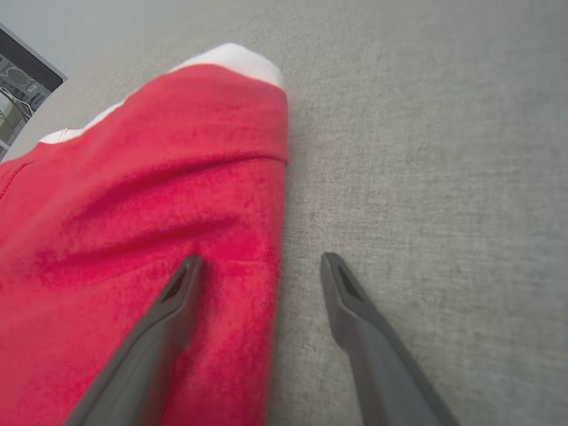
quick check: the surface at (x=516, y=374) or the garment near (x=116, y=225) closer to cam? The surface at (x=516, y=374)
